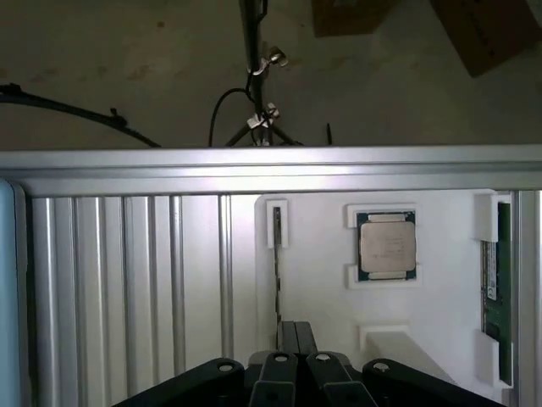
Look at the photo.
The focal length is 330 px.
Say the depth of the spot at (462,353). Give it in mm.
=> 260 millimeters
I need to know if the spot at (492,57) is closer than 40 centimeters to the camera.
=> No
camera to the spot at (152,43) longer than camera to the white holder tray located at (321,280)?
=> Yes
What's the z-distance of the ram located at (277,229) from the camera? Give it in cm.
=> 23.5 centimeters
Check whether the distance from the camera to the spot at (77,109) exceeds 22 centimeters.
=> Yes
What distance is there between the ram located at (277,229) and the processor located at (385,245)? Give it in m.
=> 0.082 meters
